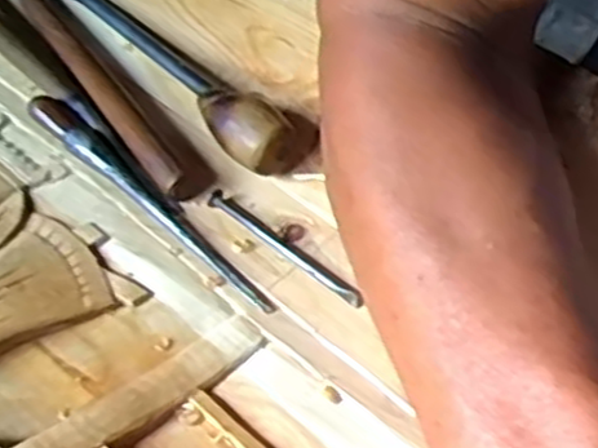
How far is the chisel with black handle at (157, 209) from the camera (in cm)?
38.4
